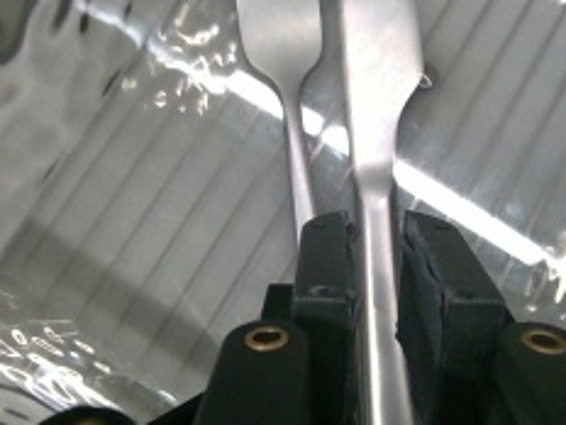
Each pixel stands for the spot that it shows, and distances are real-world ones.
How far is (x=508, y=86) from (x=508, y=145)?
17 mm

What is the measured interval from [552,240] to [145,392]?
117 mm

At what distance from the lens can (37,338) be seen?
0.477ft

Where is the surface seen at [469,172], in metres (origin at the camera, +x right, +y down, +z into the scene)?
(0.052, -0.011, 0.145)

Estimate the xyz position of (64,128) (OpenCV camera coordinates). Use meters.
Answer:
(-0.058, -0.022, 0.145)

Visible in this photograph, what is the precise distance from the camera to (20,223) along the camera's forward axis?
0.489 ft

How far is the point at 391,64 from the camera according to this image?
0.470 feet

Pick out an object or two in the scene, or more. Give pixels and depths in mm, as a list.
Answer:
- steel fork [281,6]: 152 mm
- steel table knife [374,69]: 143 mm

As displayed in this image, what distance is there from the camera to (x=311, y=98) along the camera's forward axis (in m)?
0.151

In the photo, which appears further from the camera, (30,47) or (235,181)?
(235,181)

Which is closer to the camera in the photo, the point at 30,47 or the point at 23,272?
the point at 30,47

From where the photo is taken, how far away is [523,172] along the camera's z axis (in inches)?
5.66

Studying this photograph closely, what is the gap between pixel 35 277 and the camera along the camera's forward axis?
148mm

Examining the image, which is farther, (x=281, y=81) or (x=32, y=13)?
(x=281, y=81)

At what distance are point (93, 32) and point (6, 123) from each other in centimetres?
3.0

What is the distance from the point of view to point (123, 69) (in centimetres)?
15.3

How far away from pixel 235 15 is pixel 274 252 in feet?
0.230

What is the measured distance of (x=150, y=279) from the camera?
14.6cm
